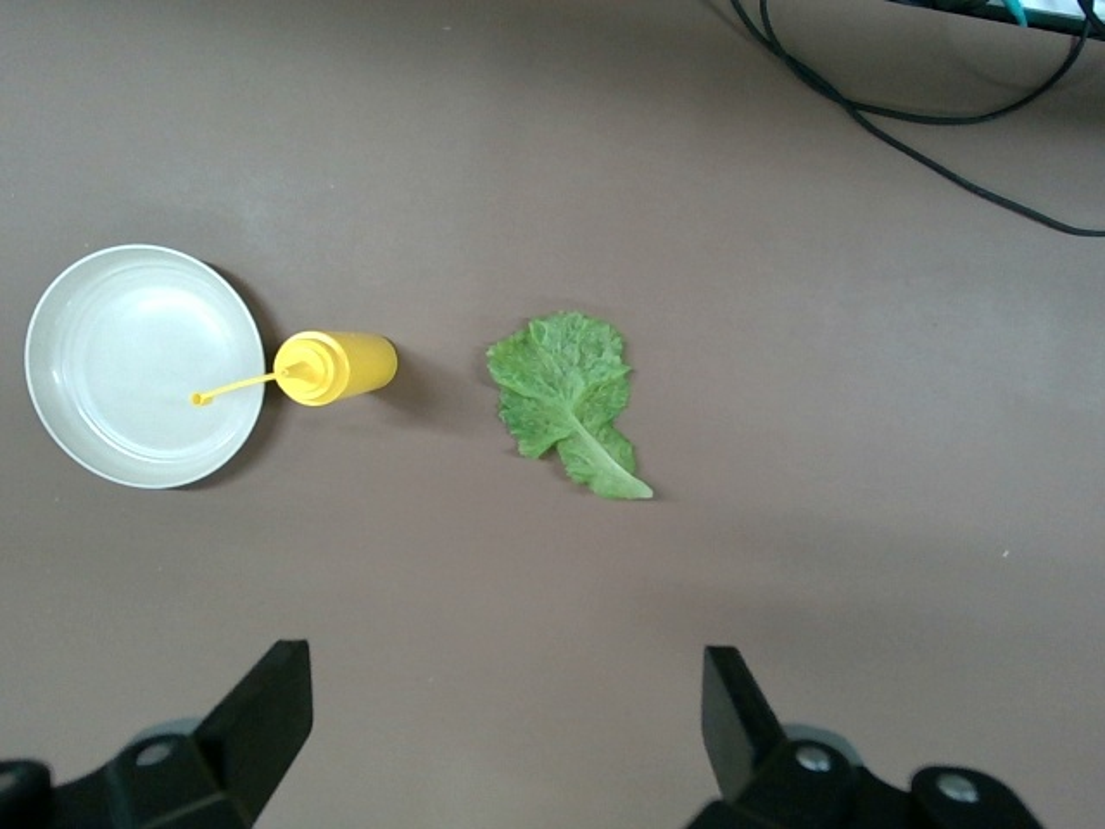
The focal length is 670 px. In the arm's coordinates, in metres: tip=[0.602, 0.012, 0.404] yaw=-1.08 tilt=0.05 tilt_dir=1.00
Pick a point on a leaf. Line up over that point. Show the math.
Leaf: at (558, 370)
Spot straight below the gripper: (551, 452)
Offset right in the picture ≈ 0.008 m
Offset up in the picture ≈ 0.070 m
Picture right, in the arm's axes = (cos(yaw), sin(yaw)) = (cos(-1.08), sin(-1.08)) = (0.471, -0.882)
Picture up, in the arm's axes = (-sin(yaw), cos(yaw)) = (0.882, 0.471)
Move = offset right × picture right + offset up × picture up = 0.008 × (0.471, -0.882) + 0.070 × (0.882, 0.471) = (0.066, 0.026) m
Goal = tip + move = (0.602, 0.012) + (0.066, 0.026) = (0.668, 0.038) m
Distance to move = √(0.066² + 0.026²) = 0.071 m
Lined up before moving (within 0.02 m)? 0.071 ≥ 0.02, so no
